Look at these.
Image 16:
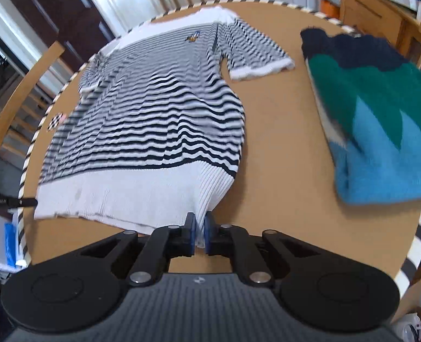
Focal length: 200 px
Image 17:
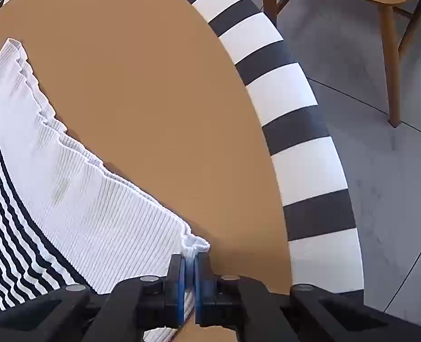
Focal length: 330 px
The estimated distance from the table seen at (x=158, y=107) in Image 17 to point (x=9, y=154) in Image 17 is 17.2 cm.
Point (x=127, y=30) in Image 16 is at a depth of 105.9 cm.
